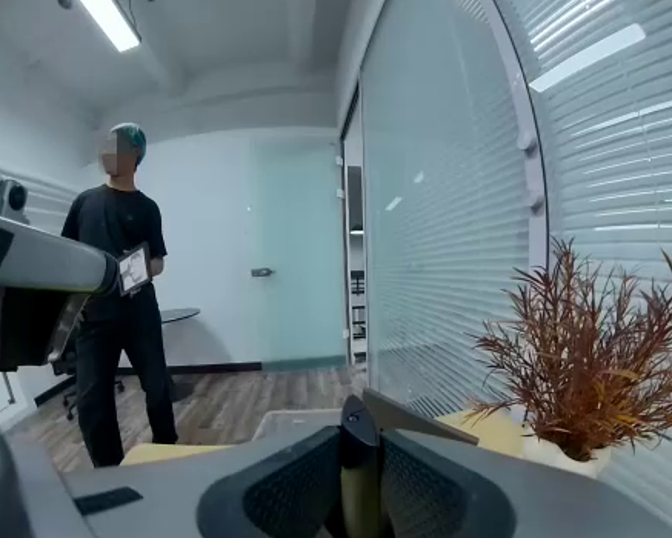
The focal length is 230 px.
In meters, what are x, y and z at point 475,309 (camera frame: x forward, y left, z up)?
(0.454, -0.310, -0.082)

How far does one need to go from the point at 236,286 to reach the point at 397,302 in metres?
1.902

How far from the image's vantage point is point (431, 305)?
0.656 m

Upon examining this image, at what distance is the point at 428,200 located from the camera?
2.199 ft

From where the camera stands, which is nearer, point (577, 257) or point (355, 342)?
point (577, 257)

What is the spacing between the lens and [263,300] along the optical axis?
7.699 ft

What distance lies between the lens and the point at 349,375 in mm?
2102

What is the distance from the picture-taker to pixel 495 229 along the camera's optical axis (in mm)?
400

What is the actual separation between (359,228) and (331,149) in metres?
0.877

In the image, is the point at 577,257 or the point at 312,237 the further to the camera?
the point at 312,237

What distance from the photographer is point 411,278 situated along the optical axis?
2.624 feet

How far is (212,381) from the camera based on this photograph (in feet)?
6.860

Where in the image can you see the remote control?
(359,486)

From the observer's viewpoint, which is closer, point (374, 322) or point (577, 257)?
point (577, 257)

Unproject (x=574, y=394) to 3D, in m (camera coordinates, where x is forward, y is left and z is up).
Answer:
(0.115, -0.198, -0.095)

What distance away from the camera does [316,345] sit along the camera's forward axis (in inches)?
93.47

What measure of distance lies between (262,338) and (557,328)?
2496mm

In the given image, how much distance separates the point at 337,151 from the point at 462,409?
8.281 ft
